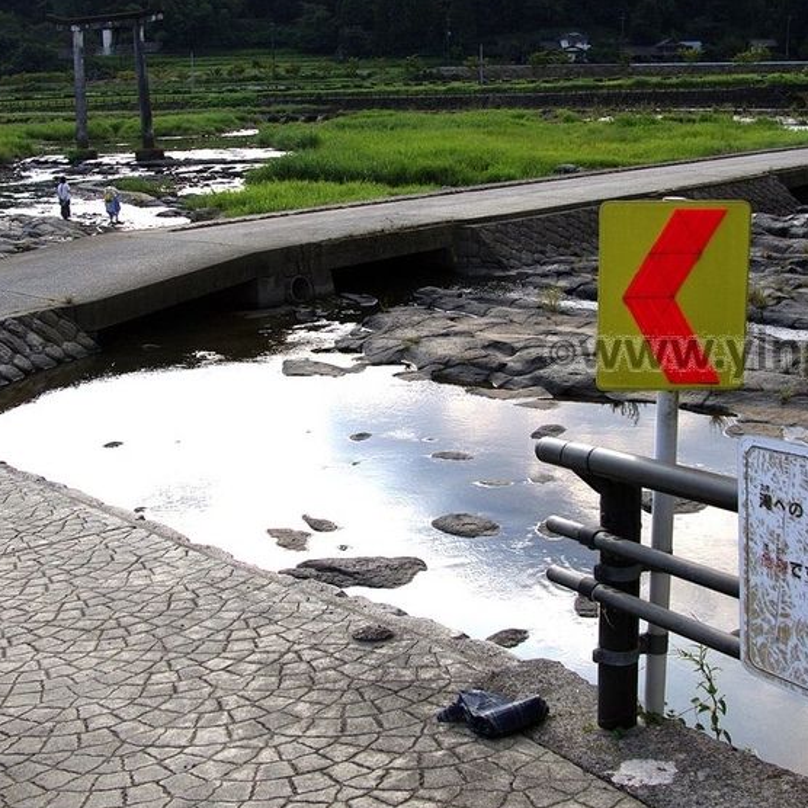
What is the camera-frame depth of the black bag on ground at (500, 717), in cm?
334.2
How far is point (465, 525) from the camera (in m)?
6.551
